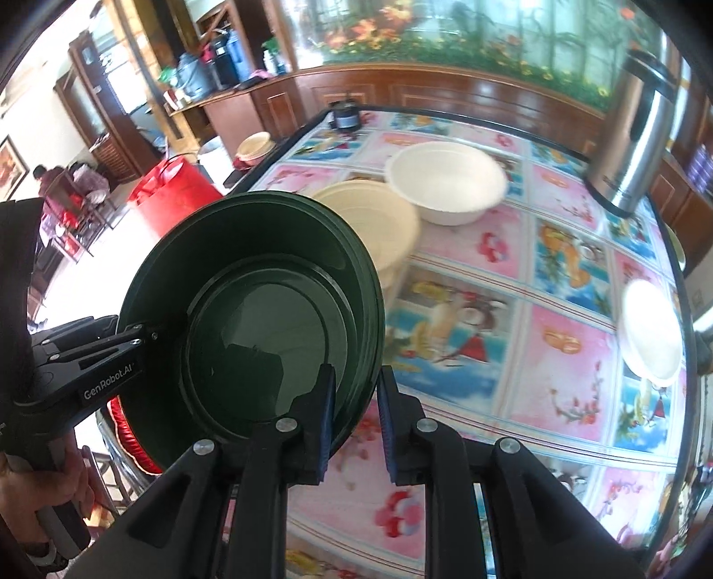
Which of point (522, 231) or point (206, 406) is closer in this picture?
point (206, 406)

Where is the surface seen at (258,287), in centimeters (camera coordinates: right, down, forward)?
(-6.9, -1.0, 19.0)

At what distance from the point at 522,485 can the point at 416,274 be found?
0.829 feet

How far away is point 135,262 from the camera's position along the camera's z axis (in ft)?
5.183

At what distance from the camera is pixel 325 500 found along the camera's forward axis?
0.191m

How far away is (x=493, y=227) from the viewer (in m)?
0.306

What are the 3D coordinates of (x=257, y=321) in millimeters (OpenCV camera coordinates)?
(-67, 14, 183)

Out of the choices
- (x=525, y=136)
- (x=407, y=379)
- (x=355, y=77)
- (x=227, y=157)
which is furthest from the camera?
(x=227, y=157)

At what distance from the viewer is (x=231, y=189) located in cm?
43.0

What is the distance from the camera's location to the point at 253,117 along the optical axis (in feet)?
3.788

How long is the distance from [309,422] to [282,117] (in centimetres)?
156.9

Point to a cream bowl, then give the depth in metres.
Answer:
[374, 218], 0.322 metres

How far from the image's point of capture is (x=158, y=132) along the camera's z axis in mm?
2456

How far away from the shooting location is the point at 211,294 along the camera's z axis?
0.628ft

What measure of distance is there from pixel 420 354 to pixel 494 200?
18.2 cm

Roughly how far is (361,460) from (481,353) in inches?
5.77

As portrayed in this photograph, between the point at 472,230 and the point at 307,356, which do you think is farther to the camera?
the point at 472,230

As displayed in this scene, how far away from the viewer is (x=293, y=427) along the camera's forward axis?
7.6 cm

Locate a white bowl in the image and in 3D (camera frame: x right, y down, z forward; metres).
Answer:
(446, 183), at (0.128, -0.165, 0.342)

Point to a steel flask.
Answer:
(637, 143)
